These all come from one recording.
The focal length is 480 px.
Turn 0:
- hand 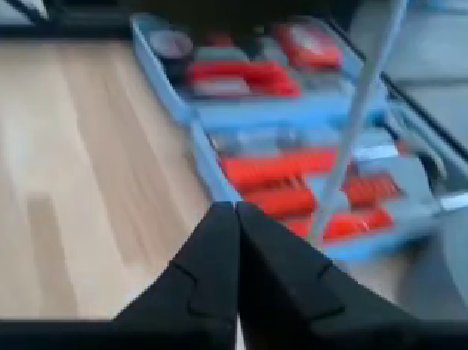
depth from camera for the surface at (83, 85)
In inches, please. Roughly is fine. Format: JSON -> {"estimate_in": 14}
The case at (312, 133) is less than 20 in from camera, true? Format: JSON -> {"estimate": true}
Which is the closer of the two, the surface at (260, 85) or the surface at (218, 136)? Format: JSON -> {"estimate": "surface at (218, 136)"}
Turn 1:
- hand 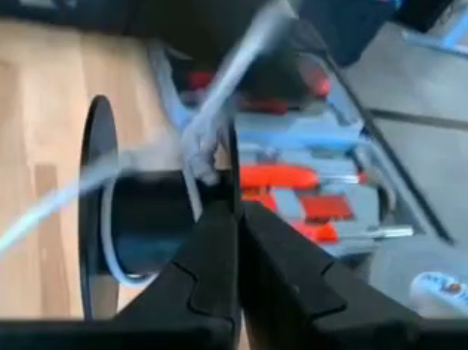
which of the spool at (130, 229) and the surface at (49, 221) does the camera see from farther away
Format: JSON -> {"estimate": "surface at (49, 221)"}
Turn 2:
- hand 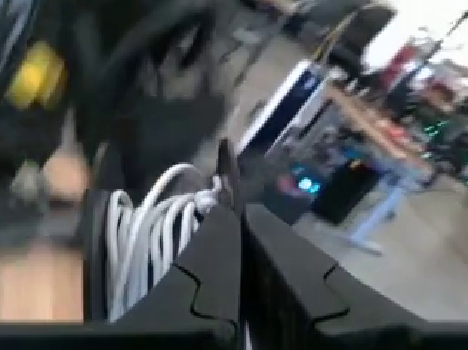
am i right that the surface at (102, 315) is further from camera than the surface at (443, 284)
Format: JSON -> {"estimate": false}
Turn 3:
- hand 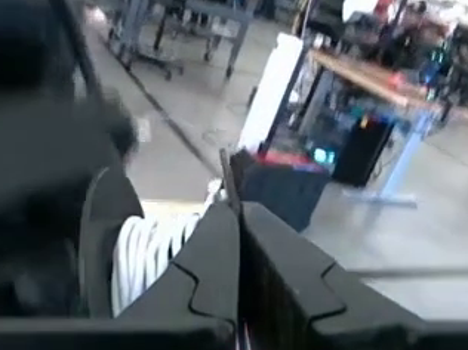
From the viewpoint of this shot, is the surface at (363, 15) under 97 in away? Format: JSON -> {"estimate": false}
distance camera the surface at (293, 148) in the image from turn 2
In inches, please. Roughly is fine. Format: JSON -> {"estimate_in": 151}
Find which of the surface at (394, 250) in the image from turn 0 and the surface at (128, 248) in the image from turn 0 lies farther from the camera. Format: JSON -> {"estimate": "surface at (394, 250) in the image from turn 0"}
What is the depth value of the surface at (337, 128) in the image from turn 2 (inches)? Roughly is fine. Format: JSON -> {"estimate_in": 147}
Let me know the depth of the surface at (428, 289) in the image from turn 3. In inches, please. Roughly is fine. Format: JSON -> {"estimate_in": 101}
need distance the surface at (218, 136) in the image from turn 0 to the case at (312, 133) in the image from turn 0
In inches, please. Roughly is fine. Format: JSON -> {"estimate_in": 3}
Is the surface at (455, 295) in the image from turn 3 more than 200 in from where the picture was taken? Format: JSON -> {"estimate": false}
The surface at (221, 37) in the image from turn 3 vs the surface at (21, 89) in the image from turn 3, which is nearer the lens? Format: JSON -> {"estimate": "surface at (21, 89) in the image from turn 3"}
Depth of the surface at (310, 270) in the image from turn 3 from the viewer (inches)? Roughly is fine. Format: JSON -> {"estimate_in": 3}
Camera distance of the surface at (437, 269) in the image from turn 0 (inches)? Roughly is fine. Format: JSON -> {"estimate_in": 11}
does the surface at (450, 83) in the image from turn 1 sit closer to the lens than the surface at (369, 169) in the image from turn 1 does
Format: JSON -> {"estimate": false}
